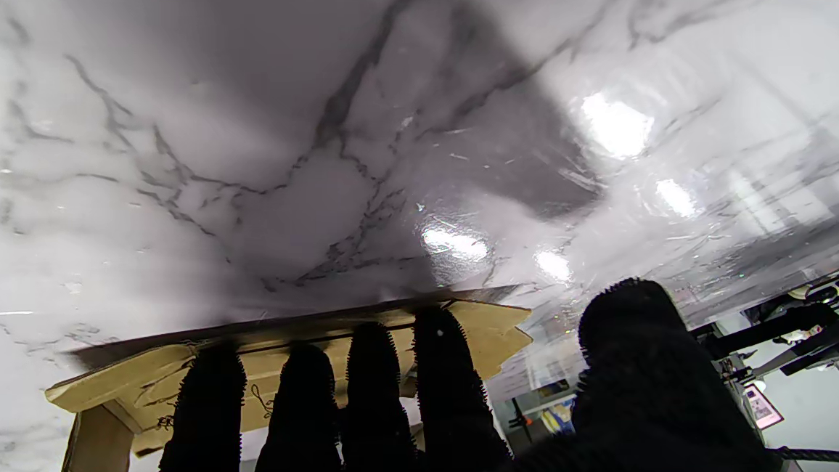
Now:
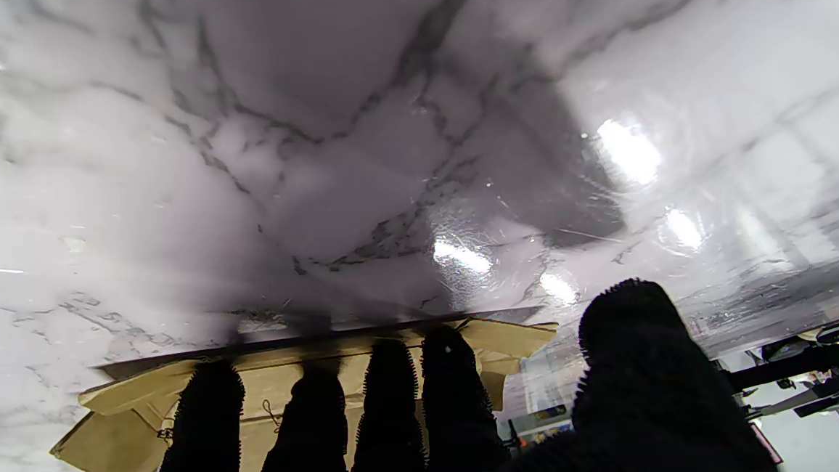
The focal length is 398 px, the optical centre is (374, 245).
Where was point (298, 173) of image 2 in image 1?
[252, 217]
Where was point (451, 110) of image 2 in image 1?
[369, 159]
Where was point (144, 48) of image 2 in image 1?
[114, 147]
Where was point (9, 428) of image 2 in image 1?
[28, 444]
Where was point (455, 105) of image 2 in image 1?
[371, 155]
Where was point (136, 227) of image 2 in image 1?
[123, 269]
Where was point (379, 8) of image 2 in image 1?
[291, 101]
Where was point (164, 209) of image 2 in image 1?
[145, 254]
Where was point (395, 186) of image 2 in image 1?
[337, 217]
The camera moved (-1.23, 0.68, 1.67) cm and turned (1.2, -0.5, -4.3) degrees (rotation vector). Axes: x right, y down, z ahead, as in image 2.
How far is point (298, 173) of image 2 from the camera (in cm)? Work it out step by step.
In image 1: (252, 217)
Lens distortion: small
With the camera's turn undone = (252, 217) rotated by (-1.2, 0.5, 4.3) degrees = (258, 217)
Shift in y = 217 − 173 = 44 px
Pixels from centre = 217 − 245 = -28 px
Depth = (focal length × move down − pixels from centre × move ahead) ÷ shift = (398 × 0.68 − (-28) × 1.67) ÷ 44 = (270.64 − (-46.76)) ÷ 44 = 317.4 ÷ 44 = 7.2 cm
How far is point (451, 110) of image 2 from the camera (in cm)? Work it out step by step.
In image 1: (369, 159)
Lens distortion: small
With the camera's turn undone = (369, 159) rotated by (-1.2, 0.5, 4.3) degrees = (379, 168)
Shift in x = 379 − 451 = -72 px
Pixels from centre = 379 − 374 = 5 px
Depth = (focal length × move right − pixels from centre × move ahead) ÷ shift = (398 × (-1.23) − 5 × 1.67) ÷ (-72) = (-489.54 − 8.35) ÷ (-72) = -497.89 ÷ (-72) = 6.9 cm
